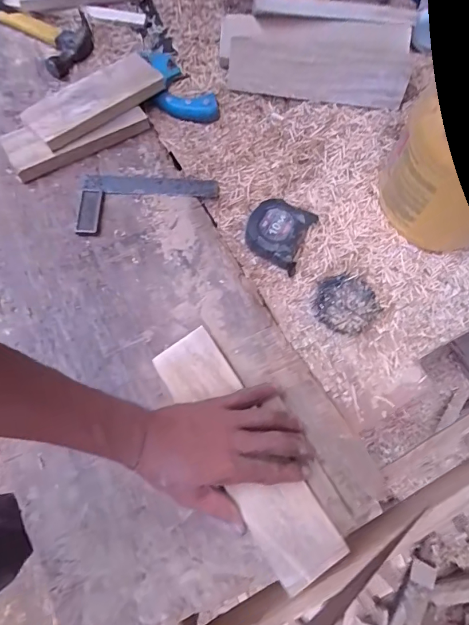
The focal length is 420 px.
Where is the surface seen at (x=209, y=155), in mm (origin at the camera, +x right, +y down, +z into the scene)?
(-38, -241, 641)

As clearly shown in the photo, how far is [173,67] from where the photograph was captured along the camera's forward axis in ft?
2.23

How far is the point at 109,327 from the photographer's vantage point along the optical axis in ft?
1.70

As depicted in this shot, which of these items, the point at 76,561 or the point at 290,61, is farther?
the point at 290,61

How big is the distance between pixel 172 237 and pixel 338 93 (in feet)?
1.11

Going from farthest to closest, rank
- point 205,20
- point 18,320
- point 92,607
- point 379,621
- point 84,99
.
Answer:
point 379,621 → point 205,20 → point 84,99 → point 18,320 → point 92,607

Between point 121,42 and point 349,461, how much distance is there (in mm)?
740

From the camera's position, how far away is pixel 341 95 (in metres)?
0.63

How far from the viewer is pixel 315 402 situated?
492 millimetres

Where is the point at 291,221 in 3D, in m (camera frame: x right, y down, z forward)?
(0.078, -0.123, 0.564)

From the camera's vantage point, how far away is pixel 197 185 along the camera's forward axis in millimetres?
599

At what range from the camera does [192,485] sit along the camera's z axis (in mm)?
394

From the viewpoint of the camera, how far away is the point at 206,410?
1.405 feet

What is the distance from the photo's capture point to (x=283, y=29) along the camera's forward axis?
63.6 centimetres

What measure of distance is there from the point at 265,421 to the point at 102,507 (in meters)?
0.20

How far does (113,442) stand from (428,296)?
0.44 m

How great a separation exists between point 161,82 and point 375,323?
482 mm

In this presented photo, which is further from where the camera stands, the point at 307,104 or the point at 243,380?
the point at 307,104

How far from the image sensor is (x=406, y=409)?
0.89 m

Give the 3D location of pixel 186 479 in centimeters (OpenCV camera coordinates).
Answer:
(-4.5, 15.7, 39.1)

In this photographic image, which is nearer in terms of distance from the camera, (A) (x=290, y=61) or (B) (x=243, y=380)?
(B) (x=243, y=380)

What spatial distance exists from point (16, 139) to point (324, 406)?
541 mm

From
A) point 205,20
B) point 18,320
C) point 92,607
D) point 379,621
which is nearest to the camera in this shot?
point 92,607
